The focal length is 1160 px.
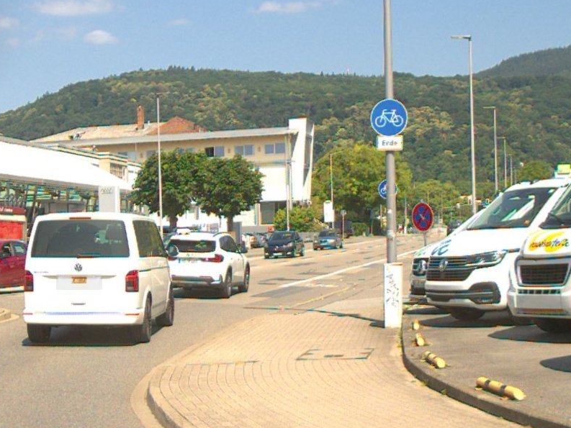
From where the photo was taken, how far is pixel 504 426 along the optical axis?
29.4 ft

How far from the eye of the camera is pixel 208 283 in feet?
94.7

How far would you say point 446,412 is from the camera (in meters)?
9.66

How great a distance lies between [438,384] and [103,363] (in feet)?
18.2

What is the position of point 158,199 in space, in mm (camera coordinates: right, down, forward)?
(-7689, -834, 70586)

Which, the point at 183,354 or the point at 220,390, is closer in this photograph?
the point at 220,390

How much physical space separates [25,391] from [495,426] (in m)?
5.68

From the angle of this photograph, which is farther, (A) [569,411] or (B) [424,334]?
(B) [424,334]

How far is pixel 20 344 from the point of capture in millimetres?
17761

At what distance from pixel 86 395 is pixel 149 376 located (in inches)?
70.1

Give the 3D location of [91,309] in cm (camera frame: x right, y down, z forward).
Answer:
(-284, 134, 1691)

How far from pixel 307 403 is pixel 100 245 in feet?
23.8

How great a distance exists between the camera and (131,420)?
34.5 feet

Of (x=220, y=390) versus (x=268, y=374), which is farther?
(x=268, y=374)

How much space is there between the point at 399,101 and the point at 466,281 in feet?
13.4

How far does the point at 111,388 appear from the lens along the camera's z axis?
1289 cm

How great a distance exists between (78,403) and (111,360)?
415 cm

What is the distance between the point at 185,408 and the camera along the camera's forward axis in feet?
34.2

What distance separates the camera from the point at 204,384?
39.5ft

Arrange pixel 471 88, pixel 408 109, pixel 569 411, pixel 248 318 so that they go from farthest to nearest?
1. pixel 471 88
2. pixel 248 318
3. pixel 408 109
4. pixel 569 411

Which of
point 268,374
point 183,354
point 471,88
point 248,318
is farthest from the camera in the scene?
point 471,88

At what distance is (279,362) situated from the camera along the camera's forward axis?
1410 centimetres

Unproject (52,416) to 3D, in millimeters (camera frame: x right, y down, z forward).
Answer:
(-2175, 1802, 10673)
